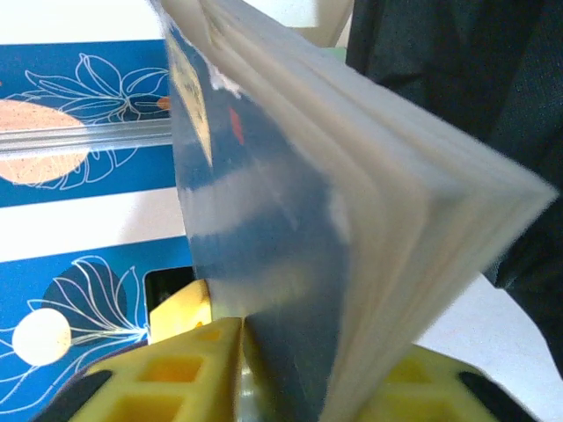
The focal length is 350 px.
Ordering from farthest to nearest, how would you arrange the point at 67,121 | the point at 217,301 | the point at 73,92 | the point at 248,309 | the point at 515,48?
the point at 67,121, the point at 73,92, the point at 515,48, the point at 217,301, the point at 248,309

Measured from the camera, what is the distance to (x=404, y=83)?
242 mm

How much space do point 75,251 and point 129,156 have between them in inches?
8.77

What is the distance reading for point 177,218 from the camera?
0.733m

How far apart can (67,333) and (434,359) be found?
0.747 m

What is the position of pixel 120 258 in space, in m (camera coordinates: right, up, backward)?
(-0.319, -0.098, -0.694)

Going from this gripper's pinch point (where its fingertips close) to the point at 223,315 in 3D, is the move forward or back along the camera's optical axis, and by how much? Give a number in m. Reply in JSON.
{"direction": "forward", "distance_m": 0.029}

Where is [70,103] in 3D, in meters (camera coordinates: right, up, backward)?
(-0.378, 0.194, -0.621)

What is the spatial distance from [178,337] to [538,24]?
0.175m

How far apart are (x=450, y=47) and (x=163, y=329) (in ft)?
0.692

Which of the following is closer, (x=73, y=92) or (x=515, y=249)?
(x=515, y=249)

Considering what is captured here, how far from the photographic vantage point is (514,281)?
193mm

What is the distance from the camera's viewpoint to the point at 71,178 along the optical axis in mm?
707

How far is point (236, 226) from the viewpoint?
0.094 meters

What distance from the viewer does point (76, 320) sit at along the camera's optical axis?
65.2 cm

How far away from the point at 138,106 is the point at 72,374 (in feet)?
1.709

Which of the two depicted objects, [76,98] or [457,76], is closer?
[457,76]

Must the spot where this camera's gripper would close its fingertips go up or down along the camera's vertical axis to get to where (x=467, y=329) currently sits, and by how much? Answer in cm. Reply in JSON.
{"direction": "down", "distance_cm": 7.4}

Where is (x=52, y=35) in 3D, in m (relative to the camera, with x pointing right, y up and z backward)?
(-0.307, 0.237, -0.463)

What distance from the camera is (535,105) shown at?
0.468 feet

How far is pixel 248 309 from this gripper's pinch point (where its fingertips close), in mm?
12

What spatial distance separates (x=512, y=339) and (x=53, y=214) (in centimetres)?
76.6

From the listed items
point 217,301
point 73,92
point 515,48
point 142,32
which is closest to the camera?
point 217,301

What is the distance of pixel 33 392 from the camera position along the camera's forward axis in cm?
61.2

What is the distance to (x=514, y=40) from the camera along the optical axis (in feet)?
0.498

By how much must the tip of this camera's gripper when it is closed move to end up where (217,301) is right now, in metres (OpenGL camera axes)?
(-0.024, 0.000, -0.034)

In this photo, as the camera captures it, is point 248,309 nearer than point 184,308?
Yes
